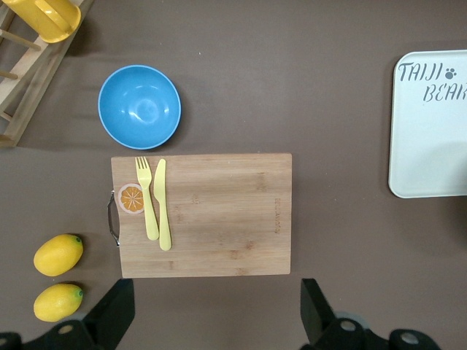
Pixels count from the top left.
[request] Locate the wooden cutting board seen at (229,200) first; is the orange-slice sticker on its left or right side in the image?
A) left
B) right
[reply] A) left
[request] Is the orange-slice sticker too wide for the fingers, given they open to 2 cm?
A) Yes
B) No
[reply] A) Yes
